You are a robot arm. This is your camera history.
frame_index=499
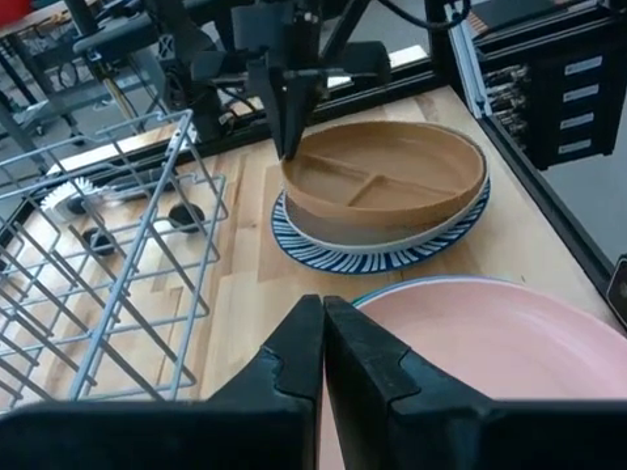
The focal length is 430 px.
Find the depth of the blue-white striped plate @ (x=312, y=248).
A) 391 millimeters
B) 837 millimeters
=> A)
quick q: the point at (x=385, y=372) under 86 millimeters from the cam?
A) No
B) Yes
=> B)
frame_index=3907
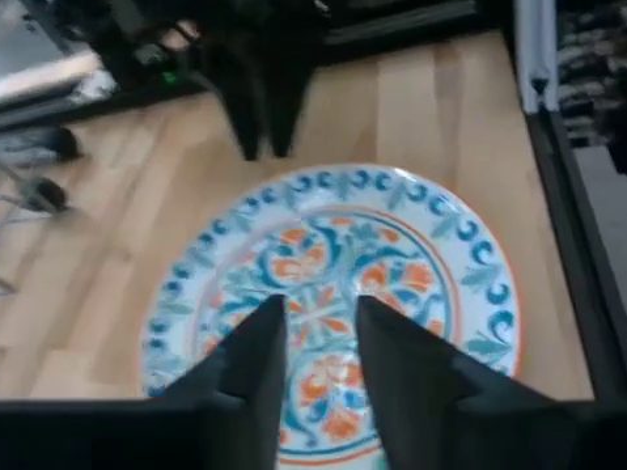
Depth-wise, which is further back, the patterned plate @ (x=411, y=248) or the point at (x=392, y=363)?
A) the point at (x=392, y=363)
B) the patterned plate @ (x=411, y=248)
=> B)
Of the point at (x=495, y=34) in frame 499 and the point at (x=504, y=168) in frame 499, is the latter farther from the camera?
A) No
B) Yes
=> A)
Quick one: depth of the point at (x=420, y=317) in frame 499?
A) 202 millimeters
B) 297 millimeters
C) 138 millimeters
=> B)
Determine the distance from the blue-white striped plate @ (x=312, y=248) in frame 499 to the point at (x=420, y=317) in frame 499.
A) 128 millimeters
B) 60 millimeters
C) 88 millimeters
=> A)
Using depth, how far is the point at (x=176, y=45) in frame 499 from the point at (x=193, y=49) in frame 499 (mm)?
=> 23 millimeters.
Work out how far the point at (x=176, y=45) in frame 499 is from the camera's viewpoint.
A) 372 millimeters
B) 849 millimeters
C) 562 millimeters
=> C)
